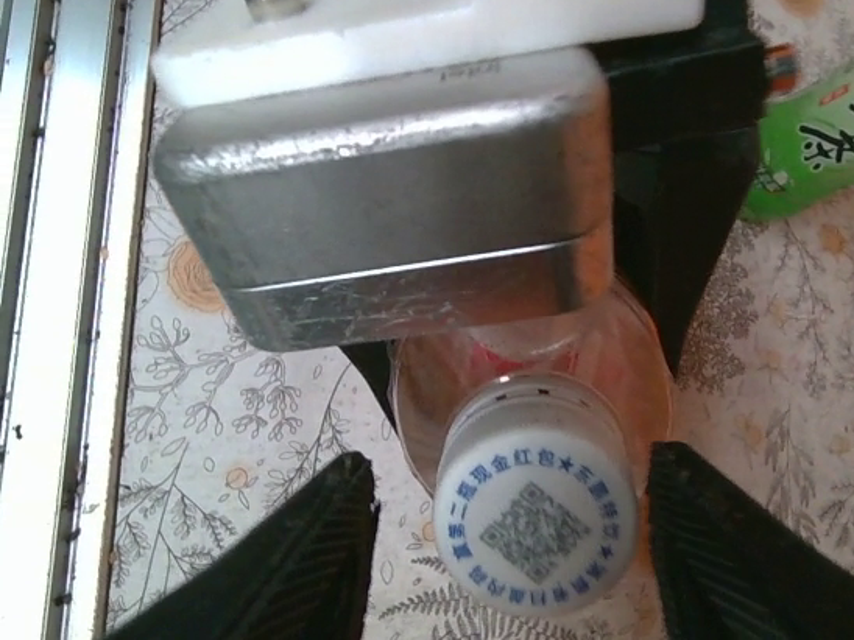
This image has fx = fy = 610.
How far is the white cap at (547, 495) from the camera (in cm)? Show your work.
Actual size: about 2.7 cm
Edges: (435, 495), (636, 495)
Size in the image = 636 - 435 = 201 px
Distance = focal length * actual size / size in the image = 610 * 2.7 / 201 = 8.2 cm
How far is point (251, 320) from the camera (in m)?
0.060
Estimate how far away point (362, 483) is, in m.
0.086
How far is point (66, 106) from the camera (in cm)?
27.5
